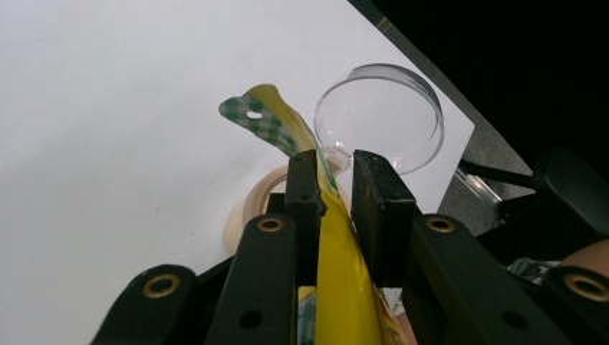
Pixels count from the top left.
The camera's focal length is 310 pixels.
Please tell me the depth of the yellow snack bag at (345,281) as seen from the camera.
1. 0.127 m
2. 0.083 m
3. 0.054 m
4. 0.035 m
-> 2
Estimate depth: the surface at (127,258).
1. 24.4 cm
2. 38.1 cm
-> 1
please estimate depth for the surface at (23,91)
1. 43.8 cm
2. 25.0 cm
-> 2
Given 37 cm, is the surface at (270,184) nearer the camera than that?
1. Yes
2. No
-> 1
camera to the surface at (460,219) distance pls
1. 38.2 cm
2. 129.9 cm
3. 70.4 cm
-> 2
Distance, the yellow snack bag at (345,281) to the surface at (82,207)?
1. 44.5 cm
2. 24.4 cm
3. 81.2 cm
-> 2
